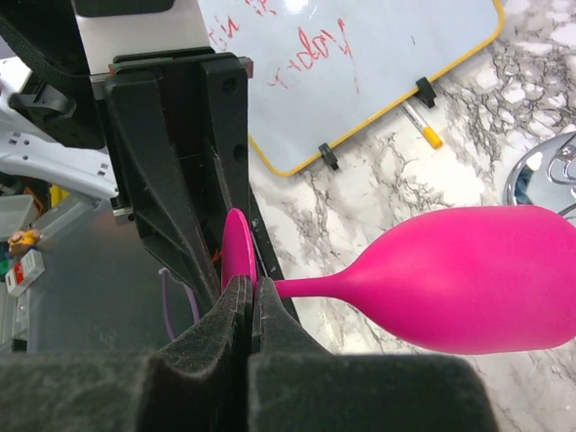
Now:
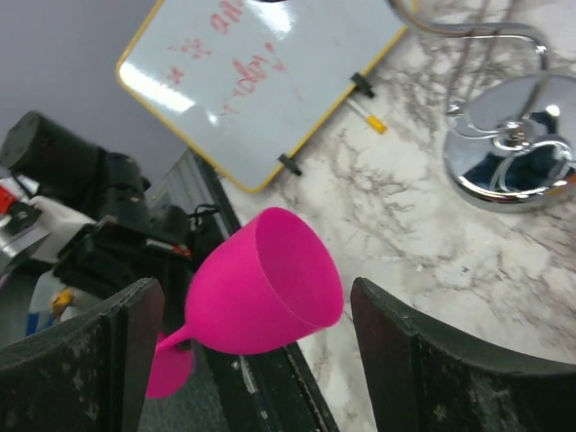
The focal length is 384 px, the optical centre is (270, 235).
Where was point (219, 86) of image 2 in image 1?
[276, 52]
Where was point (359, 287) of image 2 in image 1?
on the gripper
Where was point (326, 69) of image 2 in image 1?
[394, 66]
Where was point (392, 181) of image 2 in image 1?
[440, 201]
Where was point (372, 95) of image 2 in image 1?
[432, 105]
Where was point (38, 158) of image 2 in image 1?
moved
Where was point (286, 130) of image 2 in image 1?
[334, 118]
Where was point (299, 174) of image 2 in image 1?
[336, 168]
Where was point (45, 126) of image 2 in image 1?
moved
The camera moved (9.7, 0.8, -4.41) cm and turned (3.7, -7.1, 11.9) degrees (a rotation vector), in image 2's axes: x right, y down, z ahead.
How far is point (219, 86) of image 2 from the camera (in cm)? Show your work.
Same point in image 1: (276, 52)
Lens distortion: small
With the camera's turn undone = (276, 52) rotated by (-3.7, 7.1, -11.9) degrees = (288, 79)
Disparity in x = 288 - 219 = 69 px
Pixels from centre = 288 - 270 = 18 px
Depth = (focal length × move right - pixels from centre × move ahead) / disparity = (384 × 9.7 - 18 × (-4.41)) / 69 = (3724.8 - (-79.38)) / 69 = 3804.18 / 69 = 55.1 cm
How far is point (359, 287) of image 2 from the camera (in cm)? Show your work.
Same point in image 1: it moves with the camera, so can't triangulate
Estimated depth ≈ 13.6 cm
